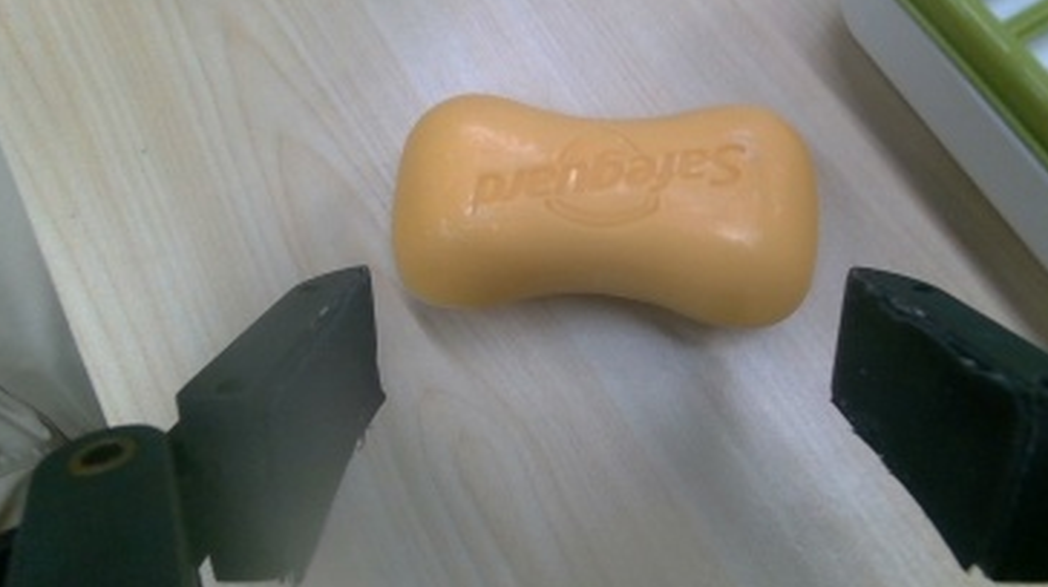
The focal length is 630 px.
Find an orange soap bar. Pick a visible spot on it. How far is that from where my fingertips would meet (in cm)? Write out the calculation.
Where the fingertips would meet: pixel (601, 300), depth ≈ 11.2 cm
Orange soap bar: pixel (657, 211), depth ≈ 12.9 cm
Ahead = object depth - fingertip depth = 12.9 - 11.2 = 1.7 cm
Right of the fingertips ≈ 1.3 cm
Down from the fingertips ≈ -1.7 cm
Straight-line distance = √(ahead² + right² + down²) = √(1.7² + 1.3² + (-1.7)²) = 2.7 cm
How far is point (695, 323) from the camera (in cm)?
15.1
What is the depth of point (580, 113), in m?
0.167
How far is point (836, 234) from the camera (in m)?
0.155
